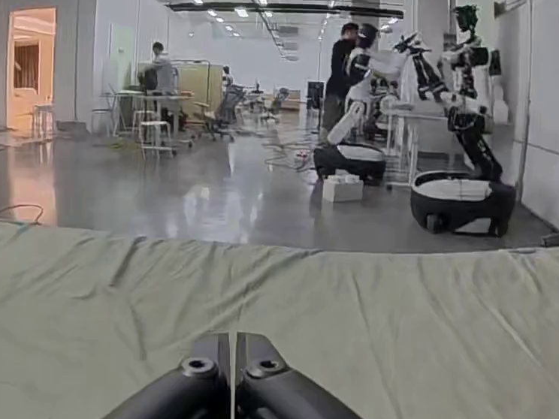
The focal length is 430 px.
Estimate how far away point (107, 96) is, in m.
7.157
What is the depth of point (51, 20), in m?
6.990
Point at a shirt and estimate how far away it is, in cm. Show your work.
Position in the image: (338, 83)
Edge pixels: (336, 96), (345, 38)
Apparent size = √((345 - 336)² + (96 - 38)²) = 59 px
Actual size ≈ 61.9 cm
Distance from the camera = focal length × actual size / apparent size = 430 × 61.9 / 59 = 451.1 cm
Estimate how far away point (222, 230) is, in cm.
284.5
